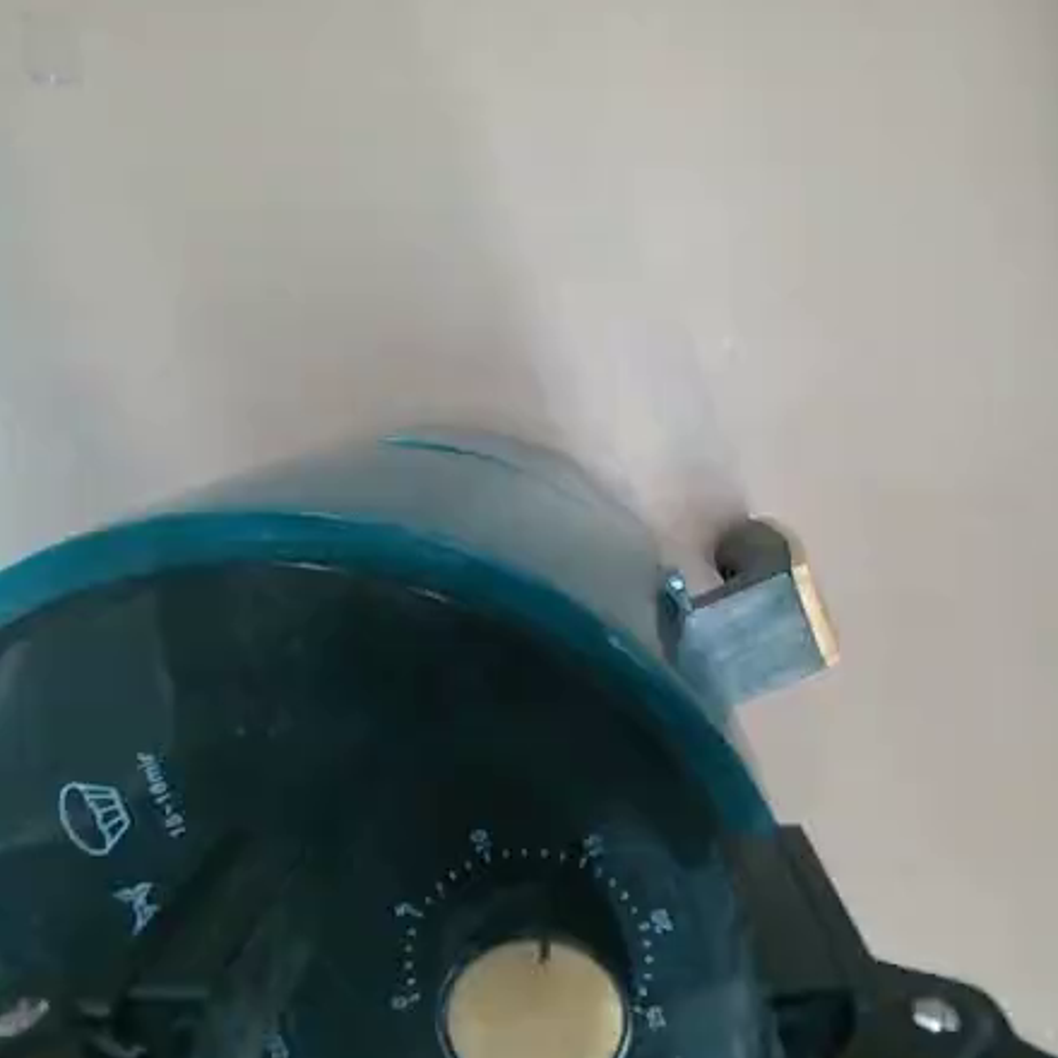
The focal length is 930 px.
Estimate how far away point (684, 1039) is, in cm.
18.3
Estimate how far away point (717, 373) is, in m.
0.418
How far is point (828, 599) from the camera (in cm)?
43.6
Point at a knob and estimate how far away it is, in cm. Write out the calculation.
Position in the image: (539, 1018)
Opposite edges: (446, 1018), (623, 1018)
Size in pixels = 623 - 446 = 177 px
Physical size ≈ 3.1 cm
Distance = focal length × physical size / size in pixels = 930 × 3.1 / 177 = 16.3 cm
